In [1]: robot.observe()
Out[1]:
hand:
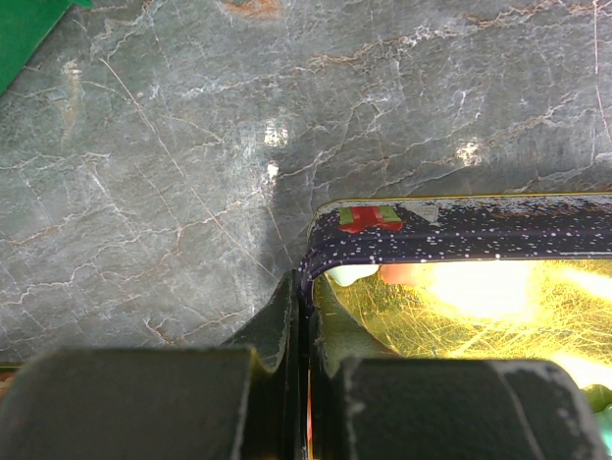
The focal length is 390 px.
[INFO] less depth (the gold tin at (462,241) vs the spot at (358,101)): the gold tin at (462,241)
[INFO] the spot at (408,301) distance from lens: 15.2 cm
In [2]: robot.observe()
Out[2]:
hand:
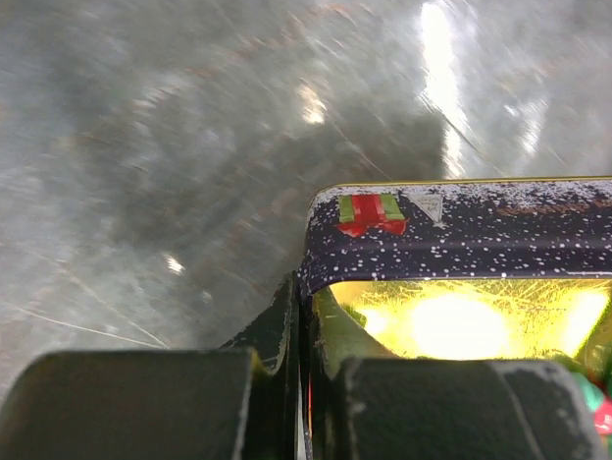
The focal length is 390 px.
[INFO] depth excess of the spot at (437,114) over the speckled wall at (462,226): 6.9 cm
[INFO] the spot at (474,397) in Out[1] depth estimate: 3.1 cm
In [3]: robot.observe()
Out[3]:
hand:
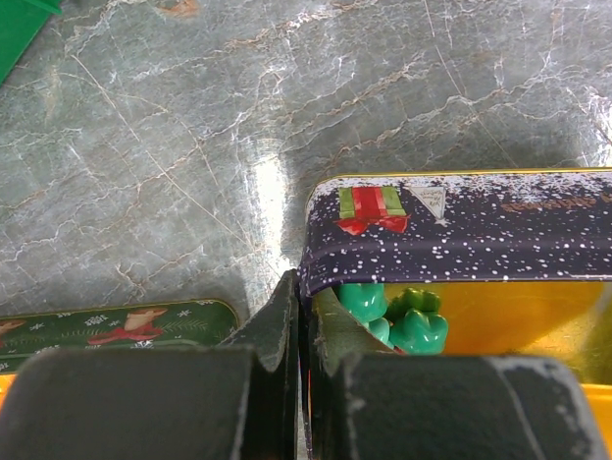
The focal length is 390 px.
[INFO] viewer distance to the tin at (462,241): 10.1 cm
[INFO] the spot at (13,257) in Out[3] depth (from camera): 21.0 cm
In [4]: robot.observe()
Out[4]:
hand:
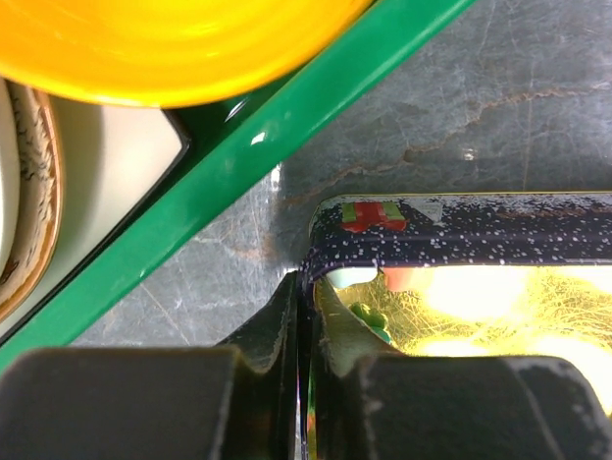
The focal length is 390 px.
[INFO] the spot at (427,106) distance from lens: 13.5 cm
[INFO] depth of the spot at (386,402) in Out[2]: 3.1 cm
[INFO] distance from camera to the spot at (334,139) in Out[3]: 18.5 cm
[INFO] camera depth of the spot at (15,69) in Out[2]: 12.0 cm
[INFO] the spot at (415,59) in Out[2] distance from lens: 16.3 cm
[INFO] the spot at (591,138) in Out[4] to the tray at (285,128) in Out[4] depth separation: 5.5 cm
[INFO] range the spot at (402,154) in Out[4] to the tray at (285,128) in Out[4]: 7.4 cm
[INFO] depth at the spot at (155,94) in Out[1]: 13.7 cm
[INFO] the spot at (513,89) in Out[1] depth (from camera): 12.8 cm
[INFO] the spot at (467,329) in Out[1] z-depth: 15.6 cm
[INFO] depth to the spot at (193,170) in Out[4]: 8.6 cm
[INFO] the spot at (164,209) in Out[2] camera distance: 15.3 cm
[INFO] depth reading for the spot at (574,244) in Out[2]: 9.9 cm
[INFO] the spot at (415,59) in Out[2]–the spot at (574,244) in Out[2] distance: 10.3 cm
